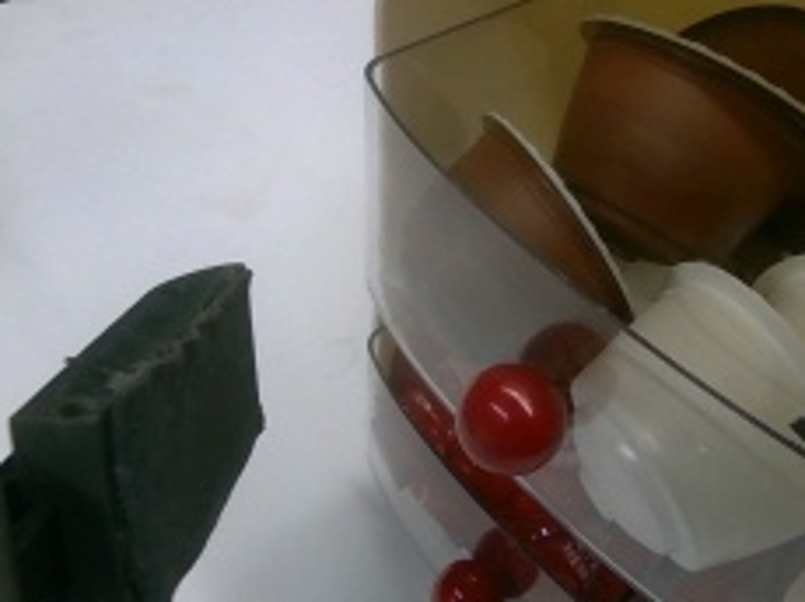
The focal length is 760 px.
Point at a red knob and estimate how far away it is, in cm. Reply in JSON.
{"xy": [512, 418], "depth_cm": 11.2}
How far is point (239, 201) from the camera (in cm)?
34.5
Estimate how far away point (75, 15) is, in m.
0.438
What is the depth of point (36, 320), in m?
0.289
